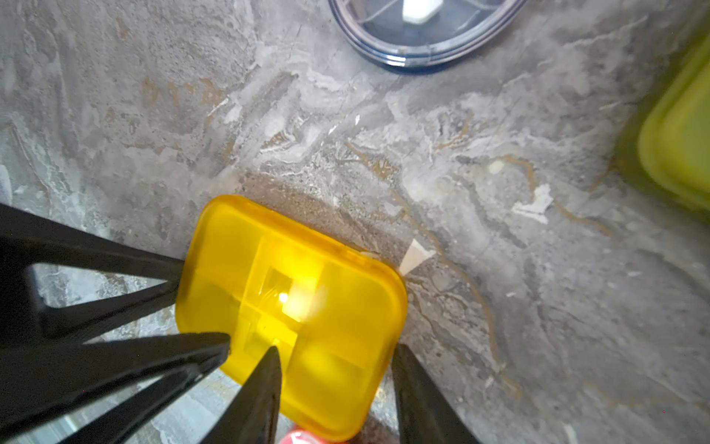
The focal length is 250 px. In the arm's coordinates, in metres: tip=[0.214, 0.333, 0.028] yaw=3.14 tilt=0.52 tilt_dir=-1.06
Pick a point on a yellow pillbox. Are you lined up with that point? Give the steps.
Yellow pillbox: pixel (307, 293)
Going straight down, the gripper lands at: (343, 358)
Offset right in the picture ≈ -0.015 m
Offset up in the picture ≈ 0.023 m
Picture right, in the arm's axes = (cos(yaw), sin(yaw)) = (cos(3.14), sin(3.14)) = (-1.000, 0.002)
Picture up, in the arm's axes = (-sin(yaw), cos(yaw)) = (-0.002, -1.000)
Move = offset right × picture right + offset up × picture up = -0.015 × (-1.000, 0.002) + 0.023 × (-0.002, -1.000) = (0.015, -0.023) m
Target = tip + move = (0.214, 0.333) + (0.015, -0.023) = (0.229, 0.310) m
Length of the move = √(0.015² + (-0.023)²) = 0.027 m
Lined up (within 0.02 m)? 0.027 ≥ 0.02, so no
